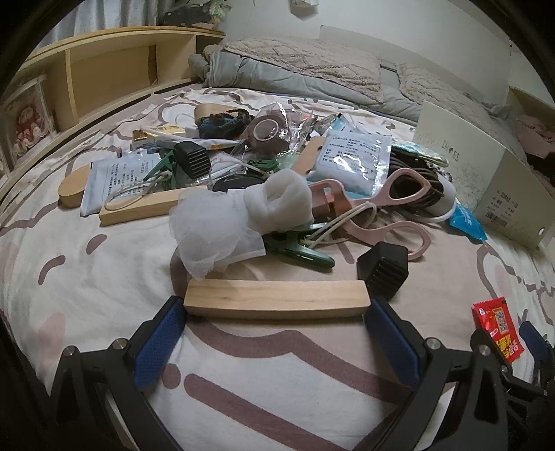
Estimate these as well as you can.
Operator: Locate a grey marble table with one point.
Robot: grey marble table not visible
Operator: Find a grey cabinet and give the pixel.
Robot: grey cabinet not visible
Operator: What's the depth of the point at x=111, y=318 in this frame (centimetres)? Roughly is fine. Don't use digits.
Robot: eight centimetres
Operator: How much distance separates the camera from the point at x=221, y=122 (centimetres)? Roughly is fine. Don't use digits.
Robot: twenty-four centimetres
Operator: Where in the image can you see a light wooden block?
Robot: x=276, y=299
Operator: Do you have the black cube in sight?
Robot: yes
